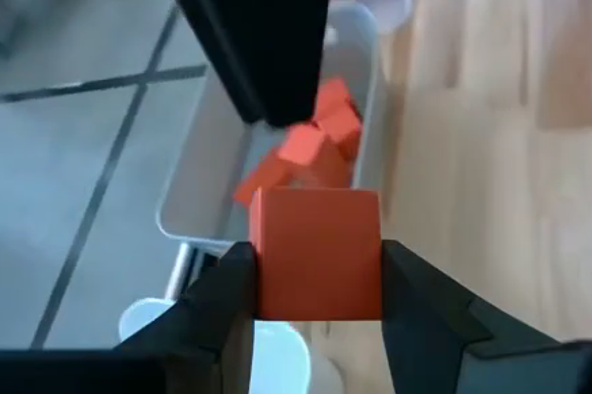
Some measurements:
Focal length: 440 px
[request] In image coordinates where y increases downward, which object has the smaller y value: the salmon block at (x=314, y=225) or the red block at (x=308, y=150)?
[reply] The red block.
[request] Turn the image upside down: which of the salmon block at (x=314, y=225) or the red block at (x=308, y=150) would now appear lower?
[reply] The red block.
